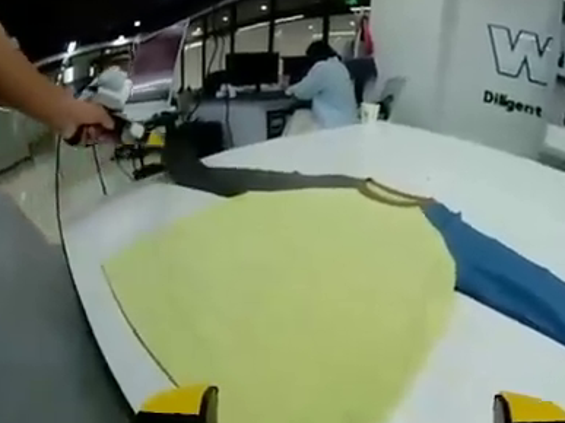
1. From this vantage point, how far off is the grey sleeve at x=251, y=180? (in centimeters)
57.7
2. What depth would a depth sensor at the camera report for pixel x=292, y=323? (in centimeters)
25.1
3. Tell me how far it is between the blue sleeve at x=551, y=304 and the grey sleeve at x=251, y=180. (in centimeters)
51.0
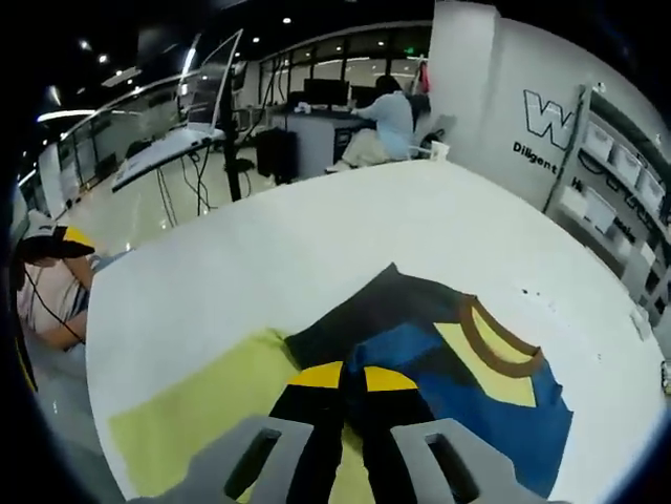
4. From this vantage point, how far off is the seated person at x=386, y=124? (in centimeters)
161.7
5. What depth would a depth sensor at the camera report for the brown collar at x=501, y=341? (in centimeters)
20.4
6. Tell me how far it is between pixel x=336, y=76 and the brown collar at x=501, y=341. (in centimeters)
469.4
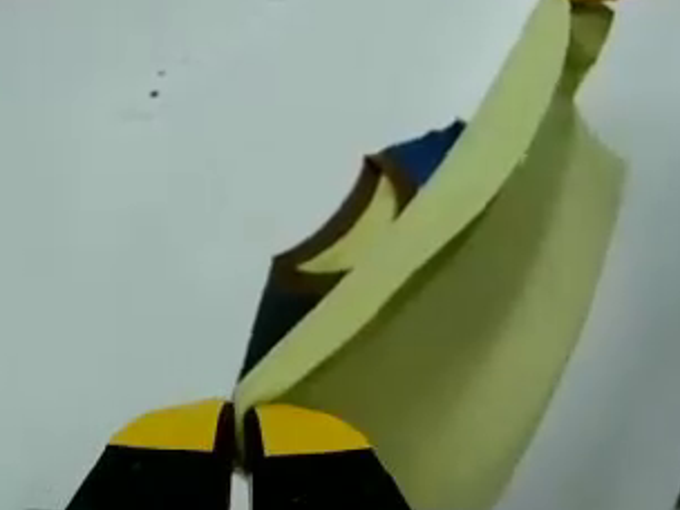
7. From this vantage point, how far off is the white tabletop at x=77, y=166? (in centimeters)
38.4
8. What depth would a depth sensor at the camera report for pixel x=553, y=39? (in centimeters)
23.0
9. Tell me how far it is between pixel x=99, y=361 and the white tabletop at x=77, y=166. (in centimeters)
19.7
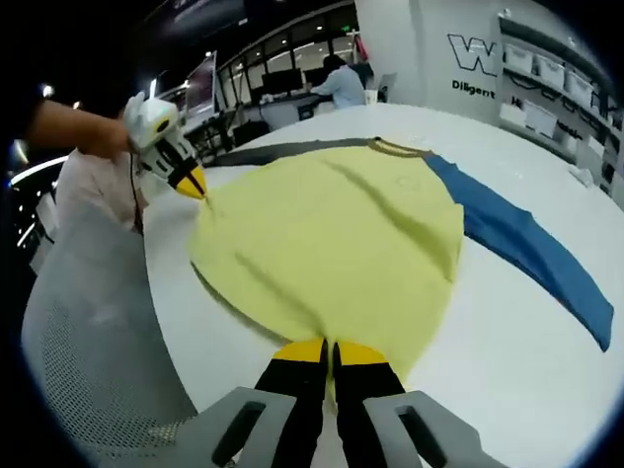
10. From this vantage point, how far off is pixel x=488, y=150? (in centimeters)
35.3
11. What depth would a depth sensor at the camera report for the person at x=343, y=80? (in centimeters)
166.0
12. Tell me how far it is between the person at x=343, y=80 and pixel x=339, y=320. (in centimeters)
222.4
